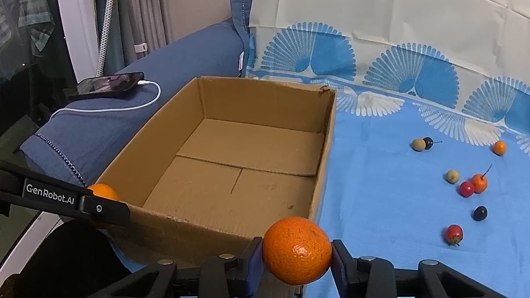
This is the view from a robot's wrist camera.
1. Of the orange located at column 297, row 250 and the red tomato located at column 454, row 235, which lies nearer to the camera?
The orange
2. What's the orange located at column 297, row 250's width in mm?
Roughly 34 mm
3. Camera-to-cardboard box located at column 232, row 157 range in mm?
Roughly 502 mm
